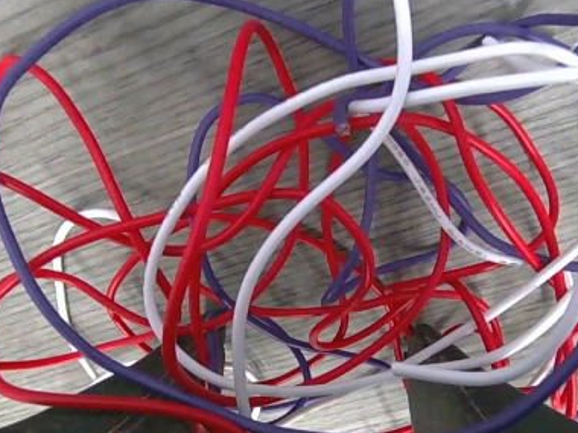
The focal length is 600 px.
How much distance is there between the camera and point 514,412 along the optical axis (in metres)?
0.08

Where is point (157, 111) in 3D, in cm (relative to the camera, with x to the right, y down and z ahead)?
(-2.5, -2.0, 11.9)

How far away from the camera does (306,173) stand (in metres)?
0.12

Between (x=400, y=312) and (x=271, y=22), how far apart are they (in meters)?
0.07

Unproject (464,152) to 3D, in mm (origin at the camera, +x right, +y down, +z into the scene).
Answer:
(32, -12, 107)

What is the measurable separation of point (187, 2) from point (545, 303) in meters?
0.10

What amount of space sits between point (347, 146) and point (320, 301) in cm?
4.7

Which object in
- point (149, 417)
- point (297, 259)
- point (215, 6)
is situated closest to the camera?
point (149, 417)

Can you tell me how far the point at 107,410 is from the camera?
0.289 ft

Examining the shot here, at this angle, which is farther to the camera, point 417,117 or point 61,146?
point 61,146

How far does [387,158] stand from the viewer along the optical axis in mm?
120

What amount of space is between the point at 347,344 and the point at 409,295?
0.02 meters

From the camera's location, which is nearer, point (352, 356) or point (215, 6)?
point (215, 6)

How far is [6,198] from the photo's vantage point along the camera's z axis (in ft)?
0.43

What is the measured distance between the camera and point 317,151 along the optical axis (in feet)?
0.39

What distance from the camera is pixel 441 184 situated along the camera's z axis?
111mm

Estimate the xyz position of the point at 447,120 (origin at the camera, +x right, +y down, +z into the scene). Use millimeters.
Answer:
(31, -19, 116)

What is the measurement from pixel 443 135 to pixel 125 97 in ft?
0.20

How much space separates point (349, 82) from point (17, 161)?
0.243ft

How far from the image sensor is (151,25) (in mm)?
110

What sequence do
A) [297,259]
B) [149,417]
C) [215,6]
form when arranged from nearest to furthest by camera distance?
1. [149,417]
2. [215,6]
3. [297,259]

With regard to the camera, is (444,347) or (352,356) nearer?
(444,347)

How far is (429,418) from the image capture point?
0.11m
